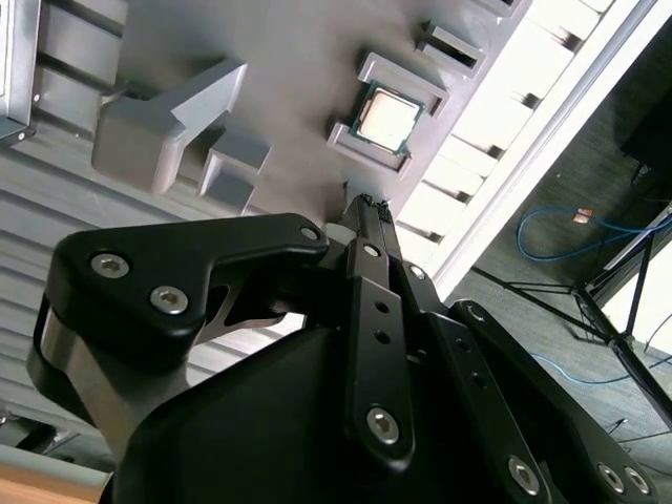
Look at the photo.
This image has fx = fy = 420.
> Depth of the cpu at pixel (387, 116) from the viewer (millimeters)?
268 mm.
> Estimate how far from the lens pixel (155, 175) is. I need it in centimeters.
15.9 cm.
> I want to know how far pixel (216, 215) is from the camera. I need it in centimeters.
33.6 cm.
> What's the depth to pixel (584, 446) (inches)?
3.2 in.
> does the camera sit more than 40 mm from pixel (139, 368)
Yes.
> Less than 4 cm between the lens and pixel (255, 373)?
No.
